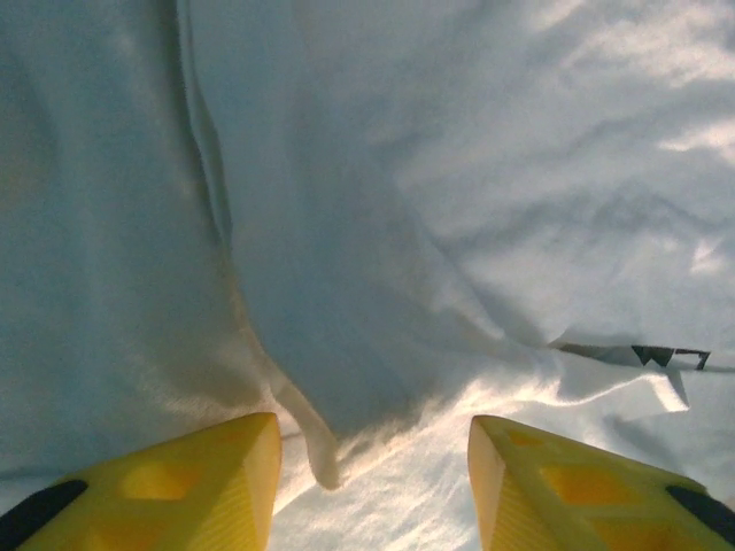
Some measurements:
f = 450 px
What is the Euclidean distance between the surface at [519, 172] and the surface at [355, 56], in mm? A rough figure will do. 67 millimeters
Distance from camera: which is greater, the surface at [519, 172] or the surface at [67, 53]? the surface at [519, 172]
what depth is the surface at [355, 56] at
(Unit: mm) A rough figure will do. 105 millimeters
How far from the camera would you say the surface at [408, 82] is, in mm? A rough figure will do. 114 millimeters
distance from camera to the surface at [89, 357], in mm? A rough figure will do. 98 millimeters
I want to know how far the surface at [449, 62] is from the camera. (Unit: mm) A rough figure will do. 118 millimeters
